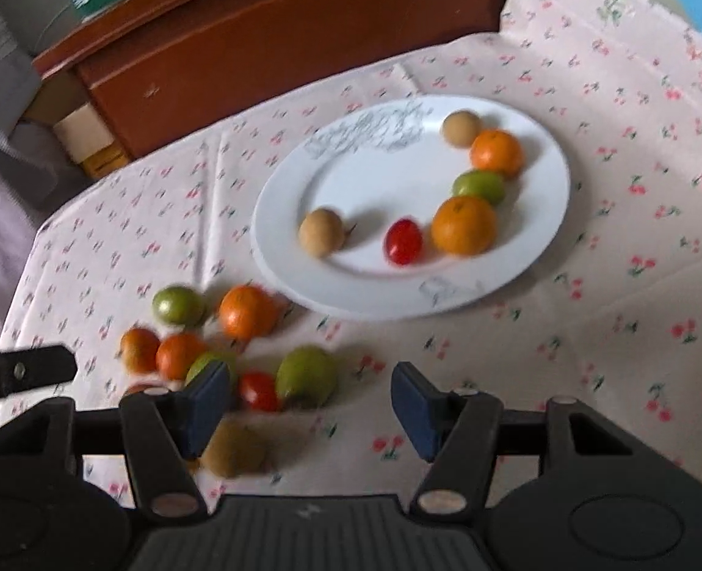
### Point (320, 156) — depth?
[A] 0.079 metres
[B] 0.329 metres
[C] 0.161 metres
[B] 0.329 metres

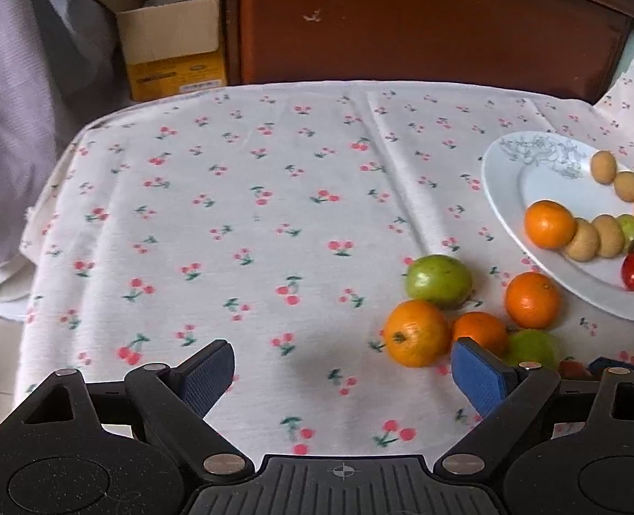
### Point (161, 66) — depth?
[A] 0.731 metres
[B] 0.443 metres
[B] 0.443 metres

